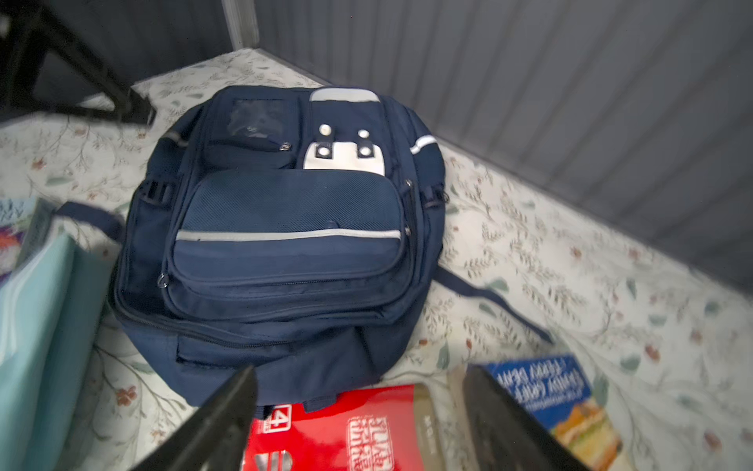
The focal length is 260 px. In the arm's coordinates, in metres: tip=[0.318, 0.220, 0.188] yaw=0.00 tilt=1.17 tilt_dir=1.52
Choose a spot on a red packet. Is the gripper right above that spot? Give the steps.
Red packet: pixel (346, 428)
Spot straight below the gripper: (335, 431)
Gap right in the image ≈ 0.009 m
Gap up in the image ≈ 0.002 m
Image right, in the arm's axes = (cos(yaw), sin(yaw)) = (cos(0.00), sin(0.00)) = (1.000, 0.000)
Image up, in the arm's axes = (-sin(yaw), cos(yaw)) = (0.000, 1.000)
Move = gap right × image right + gap up × image up = 0.009 × (1.000, 0.000) + 0.002 × (0.000, 1.000) = (0.009, 0.002) m
New position = tip + move = (0.318, 0.220) + (0.009, 0.002) = (0.327, 0.222) m
Length of the move = √(0.009² + 0.002²) = 0.009 m
Lined up (within 0.02 m)? 0.009 < 0.02, so yes
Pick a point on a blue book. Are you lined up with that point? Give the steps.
Blue book: pixel (541, 387)
Spot straight below the gripper: (335, 431)
Gap right in the image ≈ 0.186 m
Gap up in the image ≈ 0.028 m
Image right, in the arm's axes = (cos(yaw), sin(yaw)) = (cos(0.00), sin(0.00)) = (1.000, 0.000)
Image up, in the arm's axes = (-sin(yaw), cos(yaw)) = (0.000, 1.000)
Move = gap right × image right + gap up × image up = 0.186 × (1.000, 0.000) + 0.028 × (0.000, 1.000) = (0.186, 0.028) m
New position = tip + move = (0.318, 0.220) + (0.186, 0.028) = (0.504, 0.248) m
Length of the move = √(0.186² + 0.028²) = 0.188 m
Lined up (within 0.02 m)? 0.188 ≥ 0.02, so no
